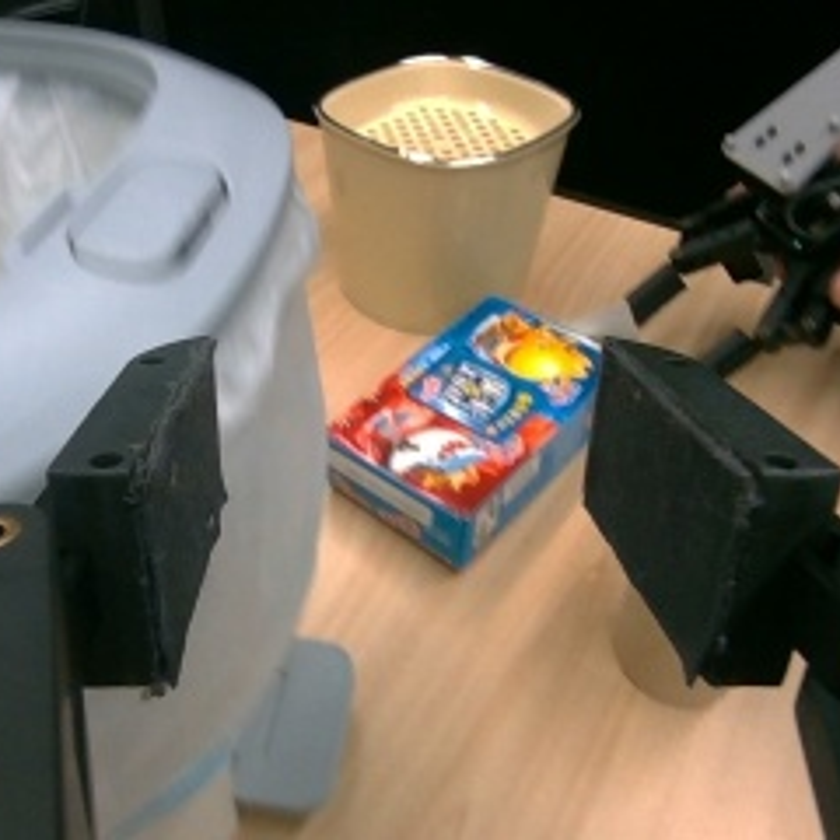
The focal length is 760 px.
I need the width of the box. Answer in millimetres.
I'd say 101 millimetres.
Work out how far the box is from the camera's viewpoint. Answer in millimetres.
392 millimetres or so.
